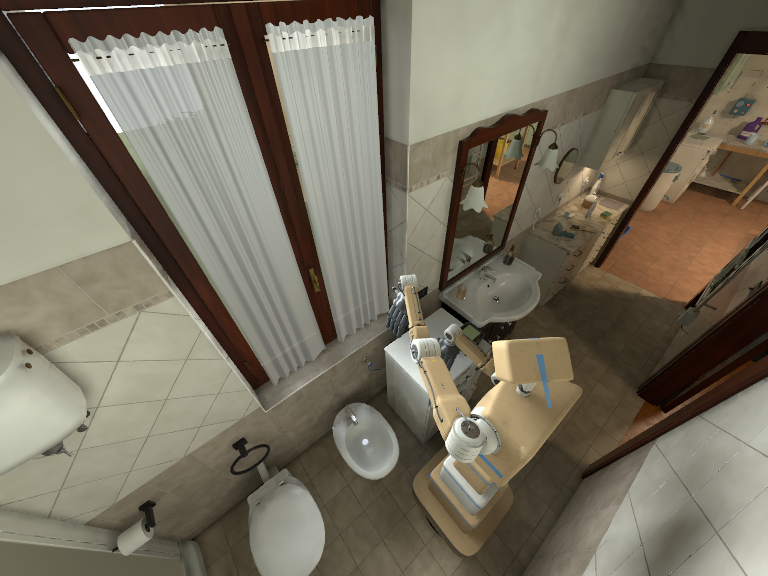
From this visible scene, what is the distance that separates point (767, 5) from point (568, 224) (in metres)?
1.754

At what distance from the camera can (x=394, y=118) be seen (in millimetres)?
1299

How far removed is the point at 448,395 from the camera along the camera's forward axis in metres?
0.997

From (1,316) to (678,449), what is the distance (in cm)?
233.5

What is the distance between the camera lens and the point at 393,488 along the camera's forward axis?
207.5 cm

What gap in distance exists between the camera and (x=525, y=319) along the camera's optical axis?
310.5 cm

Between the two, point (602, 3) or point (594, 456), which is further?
point (594, 456)

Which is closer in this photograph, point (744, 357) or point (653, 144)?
point (744, 357)

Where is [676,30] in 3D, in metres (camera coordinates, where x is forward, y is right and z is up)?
(2.328, 2.327, 2.048)

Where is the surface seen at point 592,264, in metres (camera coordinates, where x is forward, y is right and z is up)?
(3.679, 2.621, 0.295)

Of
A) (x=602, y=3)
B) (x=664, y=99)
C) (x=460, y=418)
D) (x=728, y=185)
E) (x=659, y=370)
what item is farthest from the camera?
(x=728, y=185)

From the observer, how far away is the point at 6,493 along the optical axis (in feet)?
3.267

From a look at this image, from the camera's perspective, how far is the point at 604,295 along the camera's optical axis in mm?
3311

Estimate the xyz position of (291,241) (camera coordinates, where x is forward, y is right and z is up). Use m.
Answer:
(1.370, -0.433, 0.218)

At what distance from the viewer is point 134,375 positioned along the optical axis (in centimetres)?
106.2

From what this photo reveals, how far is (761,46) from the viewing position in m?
2.061

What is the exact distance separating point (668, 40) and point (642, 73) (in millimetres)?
231

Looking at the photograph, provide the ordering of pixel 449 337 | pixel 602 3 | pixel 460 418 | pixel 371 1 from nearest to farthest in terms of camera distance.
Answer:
1. pixel 460 418
2. pixel 371 1
3. pixel 449 337
4. pixel 602 3

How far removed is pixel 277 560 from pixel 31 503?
1058 millimetres

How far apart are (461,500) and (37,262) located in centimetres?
197.0

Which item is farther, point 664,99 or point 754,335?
point 664,99

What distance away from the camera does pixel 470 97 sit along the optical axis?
4.570 ft

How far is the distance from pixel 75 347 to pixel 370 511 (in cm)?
192.3
